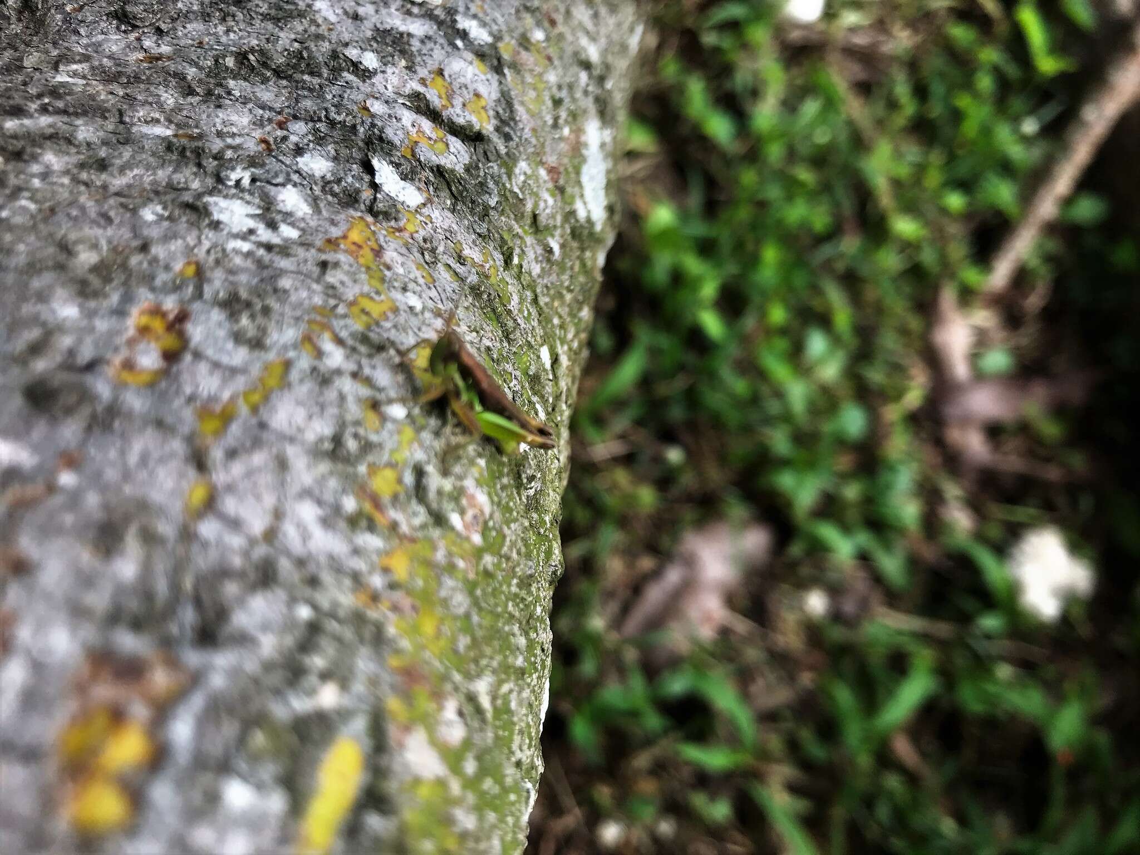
Seen from the camera, the dry brown leaf seen at column 700, row 581 lies further off than the spot at column 152, row 21 by about 20.2 cm.
Relative to the camera, the small white object on ground seen at column 1048, row 573 sits at a depth of 40.5 cm.
Checking the spot at column 13, row 709 against the grasshopper, the farther from the camera turns out to be the grasshopper.
From where the picture was taken, the spot at column 550, row 59 is about 20.8 cm away.
The camera sees the spot at column 217, row 646 at a depth of 12.3 cm.
The small white object on ground seen at column 1048, row 573 and the grasshopper seen at column 477, row 394 are 33.9 cm apart.
